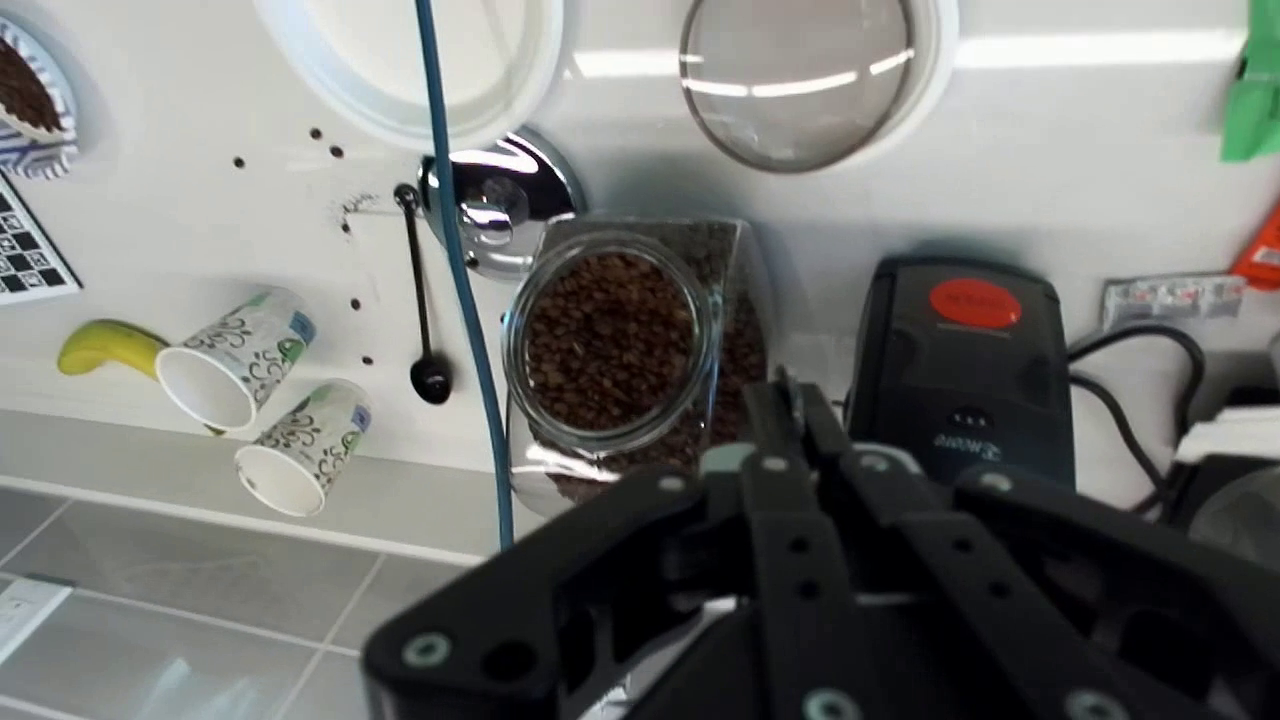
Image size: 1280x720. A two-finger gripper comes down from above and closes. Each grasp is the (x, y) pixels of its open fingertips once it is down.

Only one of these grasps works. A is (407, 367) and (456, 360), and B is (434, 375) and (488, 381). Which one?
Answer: A

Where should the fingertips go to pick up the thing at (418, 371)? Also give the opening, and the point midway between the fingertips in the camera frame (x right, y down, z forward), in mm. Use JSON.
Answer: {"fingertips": [[397, 353], [476, 384]], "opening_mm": 79, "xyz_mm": [-194, 5, 679]}

